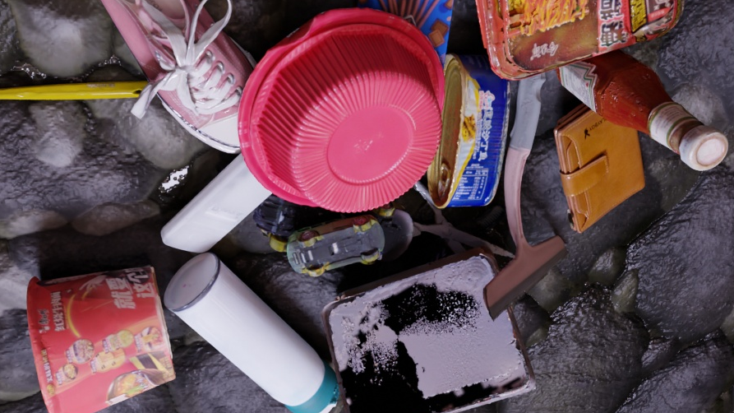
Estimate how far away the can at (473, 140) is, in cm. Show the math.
Opposite edges: (483, 56), (458, 206)
Physical span: about 14.3 cm
Span in pixels = sqrt((483 - 458)^2 + (206 - 56)^2) = 152 px
Focal length: about 750 px
Depth = focal length * physical span / span in pixels = 750 * 14.3 / 152 = 70.6 cm
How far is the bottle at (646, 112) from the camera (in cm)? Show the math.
Opposite edges: (565, 65), (723, 159)
Physical span: about 15.9 cm
Span in pixels = sqrt((723 - 565)^2 + (159 - 65)^2) = 184 px
Depth = focal length * physical span / span in pixels = 750 * 15.9 / 184 = 64.8 cm
